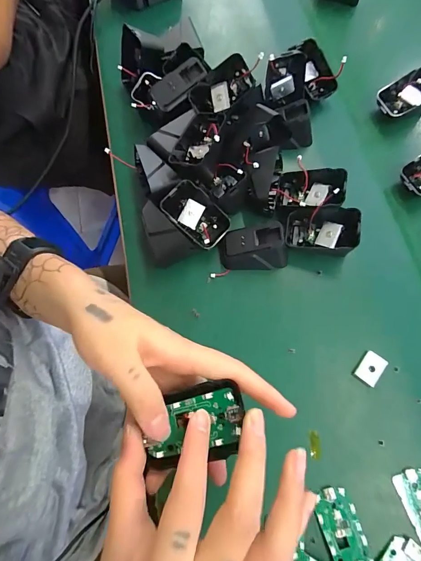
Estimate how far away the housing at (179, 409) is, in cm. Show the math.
Edge pixels: (146, 447), (238, 447)
Actual size ≈ 5.8 cm
Size in pixels = 238 − 146 = 92 px
Focal length ≈ 330 px
Distance = focal length × actual size ÷ size in pixels = 330 × 5.8 ÷ 92 = 20.8 cm
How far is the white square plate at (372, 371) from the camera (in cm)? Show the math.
Edge pixels: (378, 355), (362, 382)
Actual size ≈ 3.0 cm
Size in pixels = √((378 − 362)² + (382 − 355)²) = 31 px
Distance = focal length × actual size ÷ size in pixels = 330 × 3.0 ÷ 31 = 31.9 cm
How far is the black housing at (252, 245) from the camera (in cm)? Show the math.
Edge pixels: (217, 246), (286, 246)
Actual size ≈ 7.0 cm
Size in pixels = 286 − 217 = 69 px
Distance = focal length × actual size ÷ size in pixels = 330 × 7.0 ÷ 69 = 33.5 cm
